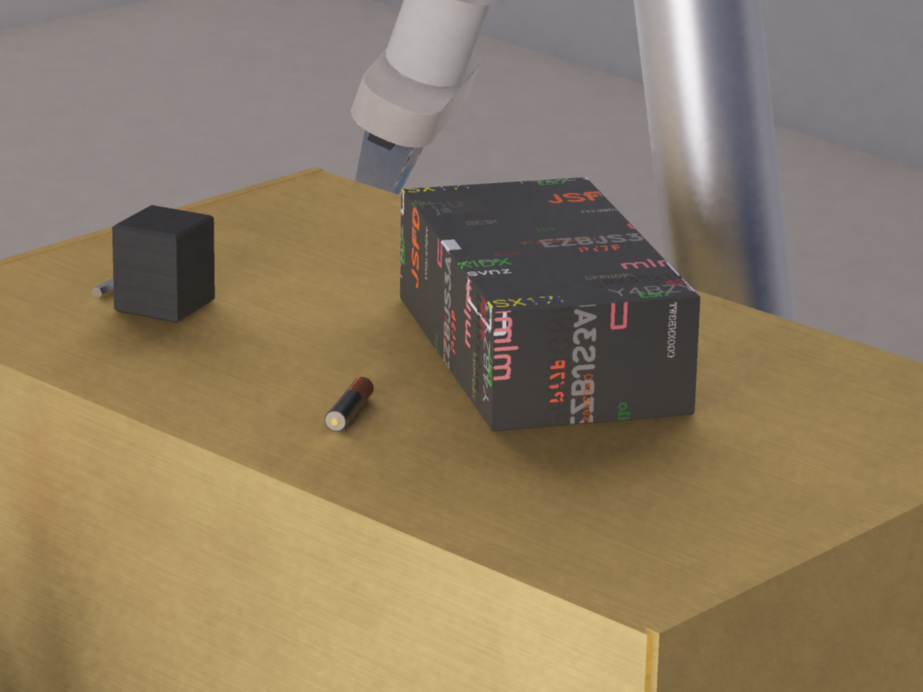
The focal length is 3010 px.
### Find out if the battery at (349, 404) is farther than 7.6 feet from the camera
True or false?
False.

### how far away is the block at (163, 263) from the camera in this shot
4.9 feet.

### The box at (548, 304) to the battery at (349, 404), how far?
0.3 feet.

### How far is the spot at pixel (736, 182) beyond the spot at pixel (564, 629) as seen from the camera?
1.3 feet.

